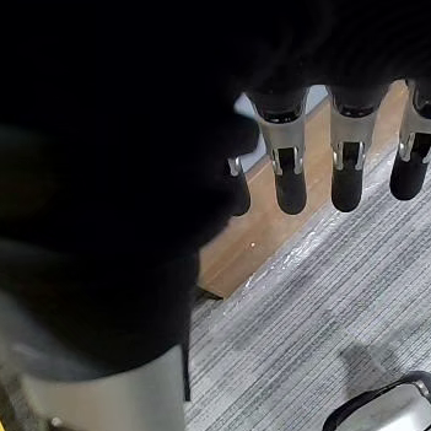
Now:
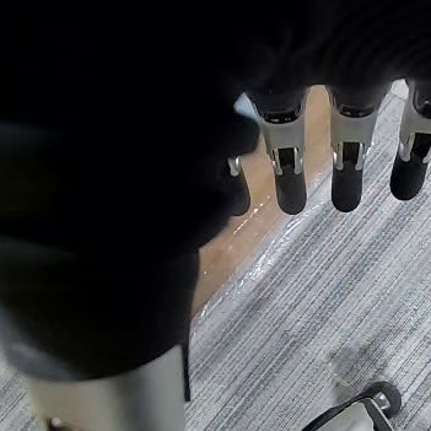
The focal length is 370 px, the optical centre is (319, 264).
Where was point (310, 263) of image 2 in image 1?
[358, 245]
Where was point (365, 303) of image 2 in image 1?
[411, 291]
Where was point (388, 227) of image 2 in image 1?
out of view
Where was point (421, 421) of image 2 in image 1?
out of view
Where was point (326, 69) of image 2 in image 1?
on the gripper
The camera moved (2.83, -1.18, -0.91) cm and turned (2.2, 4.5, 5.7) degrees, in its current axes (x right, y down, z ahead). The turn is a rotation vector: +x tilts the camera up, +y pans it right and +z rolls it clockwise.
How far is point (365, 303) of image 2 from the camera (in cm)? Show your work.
In image 1: (411, 291)
Lens distortion: small
Without the rotation = (411, 291) rotated by (-2.2, -4.5, -5.7) degrees = (384, 297)
Shift in x = 384 − 365 = 19 px
Pixels from centre = 384 − 319 = 65 px
Depth = (focal length × move right − pixels from centre × move ahead) ÷ shift = (370 × 2.83 − 65 × (-0.91)) ÷ 19 = (1047.1 − (-59.15)) ÷ 19 = 1106.25 ÷ 19 = 58.2 cm
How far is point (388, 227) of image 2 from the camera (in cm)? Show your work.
In image 1: out of view, so can't triangulate
Depth by eye ≈ 60.5 cm
